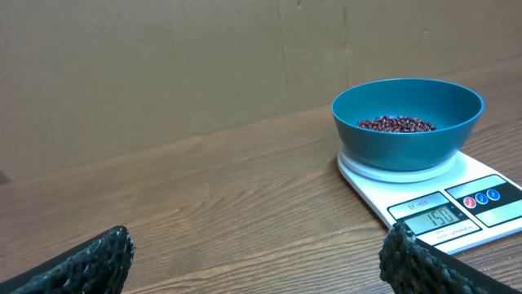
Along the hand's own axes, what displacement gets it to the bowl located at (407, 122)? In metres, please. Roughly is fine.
Measured from the fingertips in gripper coordinates, the bowl located at (407, 122) lies 0.21m to the right, 0.06m down and 0.29m forward.
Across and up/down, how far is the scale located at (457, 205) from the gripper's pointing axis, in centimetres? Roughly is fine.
Move the gripper 21cm to the right and 11cm down.
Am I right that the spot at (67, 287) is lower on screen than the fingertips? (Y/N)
Y.
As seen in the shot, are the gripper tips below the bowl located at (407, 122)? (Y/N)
Y.
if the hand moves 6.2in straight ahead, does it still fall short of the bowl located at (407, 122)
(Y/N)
Y.
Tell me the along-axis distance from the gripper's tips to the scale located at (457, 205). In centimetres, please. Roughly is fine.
Around 15cm forward.
